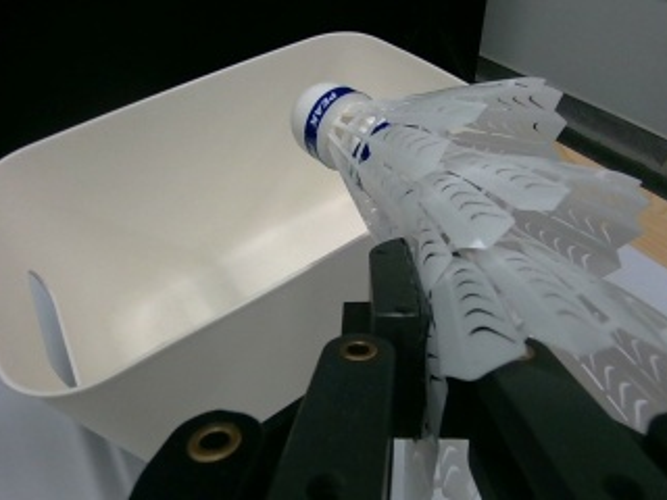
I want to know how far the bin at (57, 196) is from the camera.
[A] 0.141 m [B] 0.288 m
B
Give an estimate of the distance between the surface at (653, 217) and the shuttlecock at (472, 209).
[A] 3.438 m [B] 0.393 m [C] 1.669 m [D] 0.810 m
B
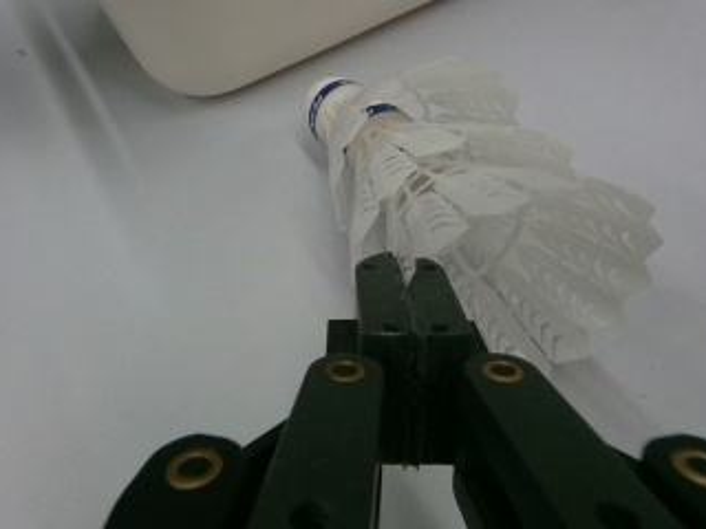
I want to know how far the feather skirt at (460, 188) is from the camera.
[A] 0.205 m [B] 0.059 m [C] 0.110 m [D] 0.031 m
C
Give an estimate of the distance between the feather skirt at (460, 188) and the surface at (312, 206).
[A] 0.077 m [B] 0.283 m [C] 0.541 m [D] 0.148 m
A
